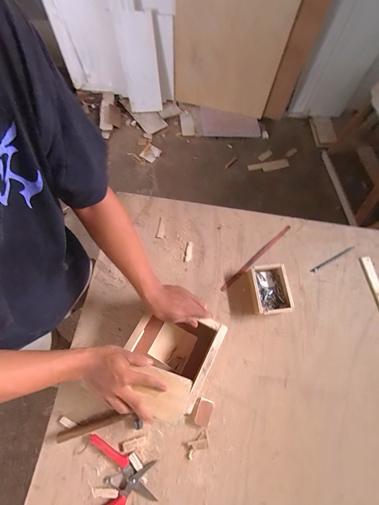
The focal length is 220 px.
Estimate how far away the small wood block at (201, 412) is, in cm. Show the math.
Edge pixels: (207, 398), (197, 427)
Physical span ≈ 7.1 cm
Span in the image = √((207 - 197)² + (427 - 398)²) = 31 px
Depth = focal length · physical span / span in the image = 220 · 7.1 / 31 = 50.4 cm
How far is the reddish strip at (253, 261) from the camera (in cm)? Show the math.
Edge pixels: (220, 291), (289, 225)
Physical span ≈ 28.6 cm
Span in the image = √((289 - 220)² + (291 - 225)²) = 95 px
Depth = focal length · physical span / span in the image = 220 · 28.6 / 95 = 66.2 cm
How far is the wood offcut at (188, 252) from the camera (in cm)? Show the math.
Edge pixels: (190, 241), (187, 263)
Physical span ≈ 6.6 cm
Span in the image = √((190 - 187)² + (263 - 241)²) = 22 px
Depth = focal length · physical span / span in the image = 220 · 6.6 / 22 = 66.0 cm
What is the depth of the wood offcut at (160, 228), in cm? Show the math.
Edge pixels: (163, 217), (158, 238)
Physical span ≈ 6.7 cm
Span in the image = √((163 - 158)² + (238 - 217)²) = 22 px
Depth = focal length · physical span / span in the image = 220 · 6.7 / 22 = 67.0 cm
